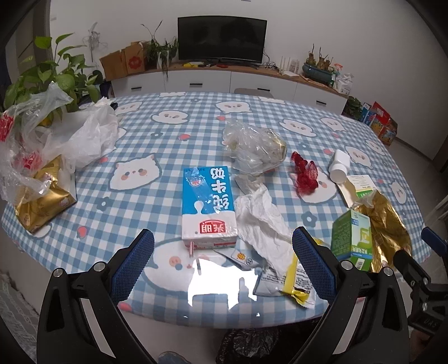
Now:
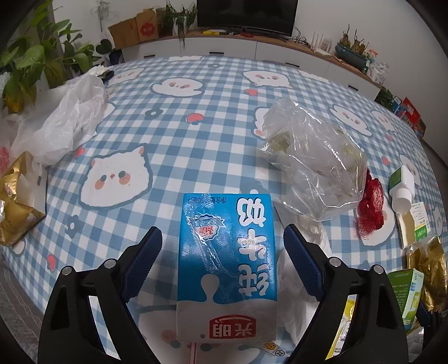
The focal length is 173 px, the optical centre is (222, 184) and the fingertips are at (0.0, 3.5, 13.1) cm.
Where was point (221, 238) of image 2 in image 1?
[203, 185]
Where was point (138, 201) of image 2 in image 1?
[153, 183]
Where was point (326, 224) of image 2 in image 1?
[270, 188]
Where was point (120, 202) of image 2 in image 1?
[141, 185]
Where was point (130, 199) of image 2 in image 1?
[148, 182]
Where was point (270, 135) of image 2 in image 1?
[229, 141]
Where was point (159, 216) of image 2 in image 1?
[167, 190]
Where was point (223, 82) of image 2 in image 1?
[202, 112]
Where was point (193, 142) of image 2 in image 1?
[185, 150]
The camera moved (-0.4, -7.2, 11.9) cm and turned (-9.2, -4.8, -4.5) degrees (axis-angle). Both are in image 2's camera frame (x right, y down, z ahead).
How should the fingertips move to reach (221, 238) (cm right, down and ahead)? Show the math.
Match in image 1: (203, 185)
Lens distortion: small
Without the rotation = (203, 185) rotated by (9.2, 4.8, 4.5) degrees = (219, 156)
Parallax in y = 156 - 238 = -82 px
Pixels from centre = 156 - 184 = -28 px
Depth = (focal length × move down - pixels from centre × move ahead) / parallax = (173 × (-7.2) - (-28) × 11.9) / (-82) = (-1245.6 - (-333.2)) / (-82) = -912.4 / (-82) = 11.1 cm
Right of the camera ≈ -0.1 cm
Down from the camera ≈ 3.7 cm
Offset = (right, down, depth) - fingertips = (-0.1, 3.7, 11.1) - (0.0, 3.5, 13.1) = (-0.1, 0.2, -2.0) cm
Would the fingertips close on that exact spot? yes
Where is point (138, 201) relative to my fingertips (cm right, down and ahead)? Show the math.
Match in image 1: (153, 183)
Lens distortion: small
Without the rotation = (153, 183) rotated by (9.2, 4.8, 4.5) degrees = (170, 151)
Parallax in y = 151 - 201 = -50 px
Pixels from centre = 151 - 184 = -33 px
Depth = (focal length × move down - pixels from centre × move ahead) / parallax = (173 × (-7.2) - (-33) × 11.9) / (-50) = (-1245.6 - (-392.7)) / (-50) = -852.9 / (-50) = 17.1 cm
Right of the camera ≈ -9.1 cm
Down from the camera ≈ 1.9 cm
Offset = (right, down, depth) - fingertips = (-9.1, 1.9, 17.1) - (0.0, 3.5, 13.1) = (-9.1, -1.6, 4.0) cm
Would the fingertips close on that exact spot? no
